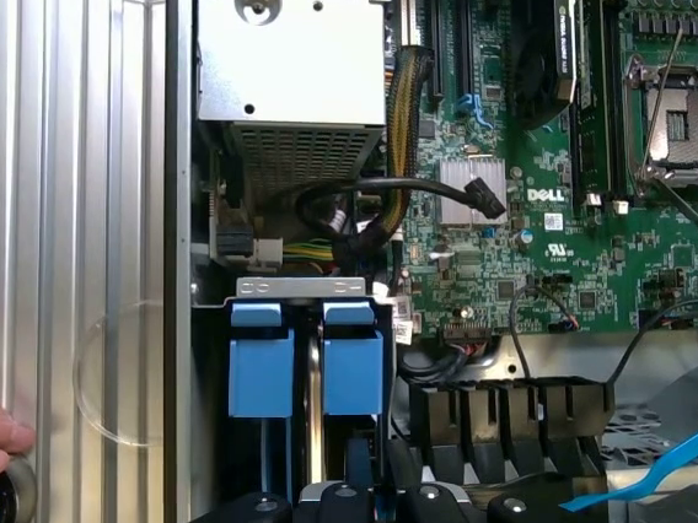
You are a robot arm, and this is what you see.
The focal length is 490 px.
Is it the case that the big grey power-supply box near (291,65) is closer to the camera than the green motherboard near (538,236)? yes
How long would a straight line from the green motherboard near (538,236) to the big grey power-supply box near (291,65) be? around 22.7 cm
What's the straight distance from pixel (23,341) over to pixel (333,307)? around 24.7 cm
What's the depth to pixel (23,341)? around 30.2 cm
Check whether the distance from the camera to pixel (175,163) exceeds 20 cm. no
